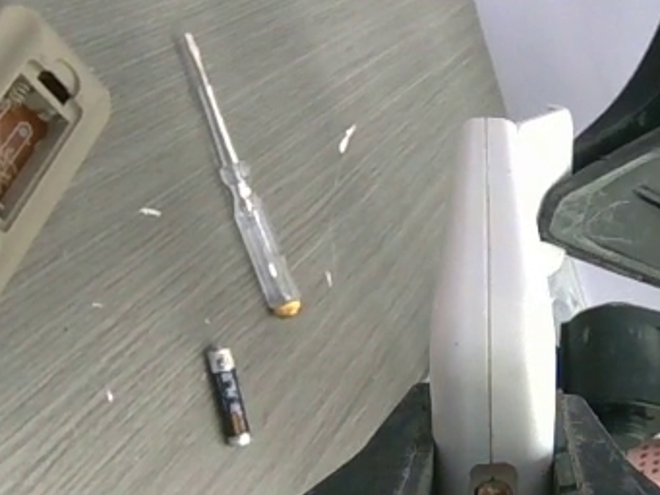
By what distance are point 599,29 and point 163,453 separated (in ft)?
1.731

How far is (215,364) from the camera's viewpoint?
36.2 centimetres

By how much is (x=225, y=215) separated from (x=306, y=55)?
0.124 metres

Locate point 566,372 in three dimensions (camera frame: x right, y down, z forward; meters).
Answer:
(0.146, 0.077, 0.501)

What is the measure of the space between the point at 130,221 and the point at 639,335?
305 mm

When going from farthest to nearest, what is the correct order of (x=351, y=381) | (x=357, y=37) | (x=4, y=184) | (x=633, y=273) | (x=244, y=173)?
(x=357, y=37) → (x=351, y=381) → (x=244, y=173) → (x=4, y=184) → (x=633, y=273)

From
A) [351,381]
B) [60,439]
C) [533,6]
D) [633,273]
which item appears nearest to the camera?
[633,273]

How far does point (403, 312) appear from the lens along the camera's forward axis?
20.32 inches

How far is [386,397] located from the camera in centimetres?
48.5

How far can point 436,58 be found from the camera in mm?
622

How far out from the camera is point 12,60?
0.952 ft

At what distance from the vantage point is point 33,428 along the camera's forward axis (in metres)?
0.294

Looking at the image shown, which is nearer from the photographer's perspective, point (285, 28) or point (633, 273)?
point (633, 273)

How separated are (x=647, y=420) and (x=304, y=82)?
0.918 feet

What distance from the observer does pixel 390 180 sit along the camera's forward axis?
0.532m

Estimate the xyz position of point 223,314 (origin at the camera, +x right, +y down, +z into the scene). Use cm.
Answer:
(-4.4, 3.0, 38.0)

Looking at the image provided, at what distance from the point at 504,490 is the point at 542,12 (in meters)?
0.661

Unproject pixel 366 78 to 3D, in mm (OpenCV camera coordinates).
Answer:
(25, -104, 528)

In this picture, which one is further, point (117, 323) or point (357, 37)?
point (357, 37)

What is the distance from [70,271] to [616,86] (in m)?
0.534

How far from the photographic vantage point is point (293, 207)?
438 mm

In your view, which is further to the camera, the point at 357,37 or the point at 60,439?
the point at 357,37

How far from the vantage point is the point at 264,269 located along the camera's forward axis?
0.403 metres
